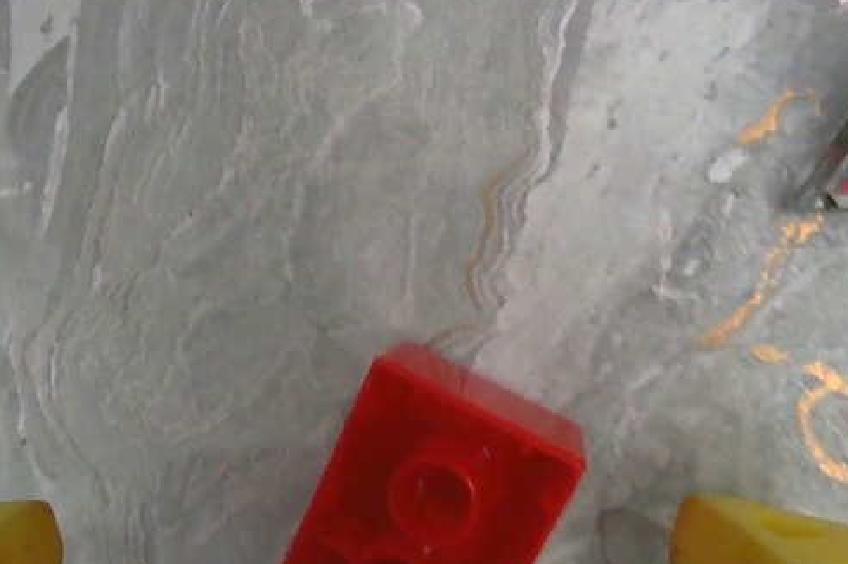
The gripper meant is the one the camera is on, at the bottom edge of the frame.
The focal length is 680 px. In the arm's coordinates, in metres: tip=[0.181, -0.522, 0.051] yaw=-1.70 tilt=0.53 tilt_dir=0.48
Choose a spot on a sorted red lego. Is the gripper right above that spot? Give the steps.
Sorted red lego: at (450, 480)
Where the gripper would land: (375, 523)
Offset right in the image ≈ 0.010 m
Offset up in the image ≈ 0.007 m
Image right, in the arm's axes = (cos(yaw), sin(yaw)) = (cos(-1.70), sin(-1.70)) = (-0.129, -0.992)
Image up, in the arm's axes = (-sin(yaw), cos(yaw)) = (0.992, -0.129)
Move = offset right · image right + offset up · image up = 0.010 · (-0.129, -0.992) + 0.007 · (0.992, -0.129) = (0.006, -0.011) m
Goal = tip + move = (0.181, -0.522) + (0.006, -0.011) = (0.187, -0.533) m
Distance to move = √(0.006² + (-0.011)²) = 0.013 m
Lined up (within 0.02 m)? 0.013 < 0.02, so yes
